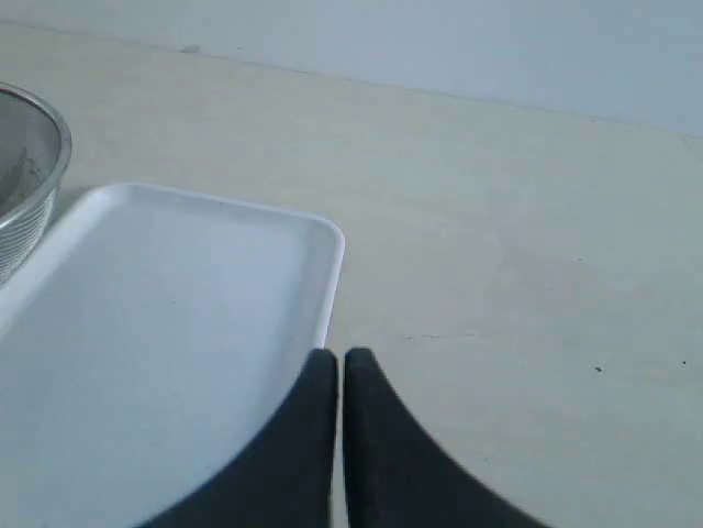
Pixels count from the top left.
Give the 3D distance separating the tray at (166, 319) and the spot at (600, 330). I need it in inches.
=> 11.0
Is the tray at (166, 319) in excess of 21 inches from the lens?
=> nope
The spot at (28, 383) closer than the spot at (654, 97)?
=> yep
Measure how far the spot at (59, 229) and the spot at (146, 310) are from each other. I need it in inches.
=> 3.4
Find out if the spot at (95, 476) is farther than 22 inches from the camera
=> nope
